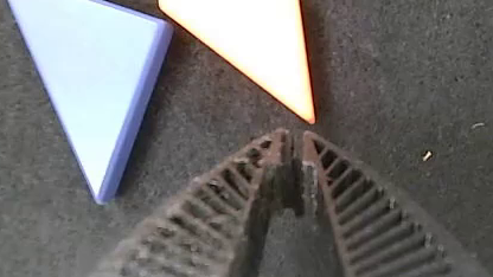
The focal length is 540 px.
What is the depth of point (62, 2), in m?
0.133
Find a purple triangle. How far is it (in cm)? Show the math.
Pixel: (93, 63)
Edge pixels: (45, 88), (172, 32)
Span in the image = sqrt((172 - 45)**2 + (88 - 32)**2) = 139 px
Real span ~ 3.3 cm
Depth = focal length * real span / span in the image = 540 * 3.3 / 139 = 12.8 cm
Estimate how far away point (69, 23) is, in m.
0.133
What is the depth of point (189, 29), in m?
0.132
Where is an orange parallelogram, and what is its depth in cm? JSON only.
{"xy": [228, 0], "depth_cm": 13.1}
